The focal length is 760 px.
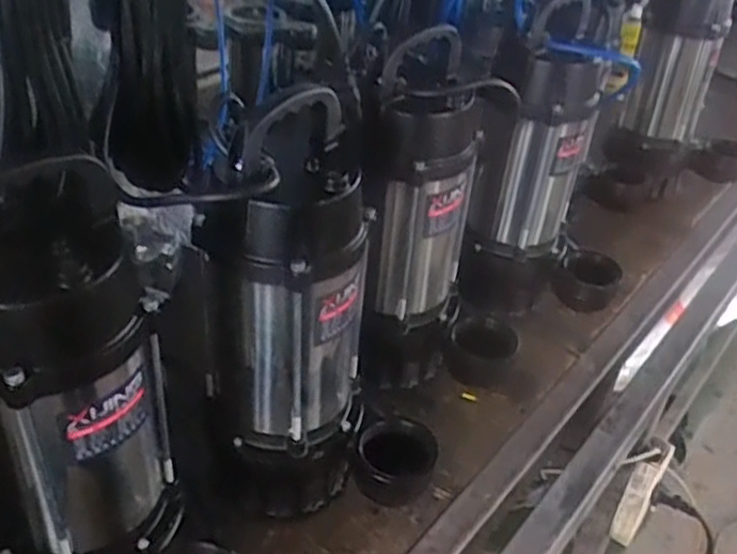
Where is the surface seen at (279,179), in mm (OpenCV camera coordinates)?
(-62, -67, 523)

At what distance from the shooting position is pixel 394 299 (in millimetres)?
789

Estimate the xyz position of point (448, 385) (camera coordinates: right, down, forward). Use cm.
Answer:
(9.1, 12.5, 87.1)

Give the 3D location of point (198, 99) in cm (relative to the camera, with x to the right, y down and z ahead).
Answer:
(-33.2, -34.5, 147.9)

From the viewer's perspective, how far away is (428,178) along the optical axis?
70.2cm

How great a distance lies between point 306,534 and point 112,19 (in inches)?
18.91

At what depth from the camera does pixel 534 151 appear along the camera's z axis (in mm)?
869

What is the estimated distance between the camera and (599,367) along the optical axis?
3.155 feet

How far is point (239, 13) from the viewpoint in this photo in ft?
4.299

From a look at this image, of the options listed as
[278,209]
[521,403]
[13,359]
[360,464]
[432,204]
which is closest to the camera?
[13,359]

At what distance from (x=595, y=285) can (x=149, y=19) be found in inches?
24.29

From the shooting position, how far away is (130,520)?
0.589 meters

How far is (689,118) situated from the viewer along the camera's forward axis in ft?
4.532

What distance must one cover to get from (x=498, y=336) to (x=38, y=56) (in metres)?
0.505

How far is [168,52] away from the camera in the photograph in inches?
23.79

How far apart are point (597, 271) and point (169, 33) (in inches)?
23.45

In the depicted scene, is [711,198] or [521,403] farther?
[711,198]

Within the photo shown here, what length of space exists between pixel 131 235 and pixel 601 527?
779 millimetres

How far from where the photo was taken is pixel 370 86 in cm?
65.3

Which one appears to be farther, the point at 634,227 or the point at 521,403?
the point at 634,227

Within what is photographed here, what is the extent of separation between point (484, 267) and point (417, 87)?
0.306 m

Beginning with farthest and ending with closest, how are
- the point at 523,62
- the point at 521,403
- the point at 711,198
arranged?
the point at 711,198
the point at 521,403
the point at 523,62

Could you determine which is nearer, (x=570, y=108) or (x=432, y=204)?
(x=432, y=204)
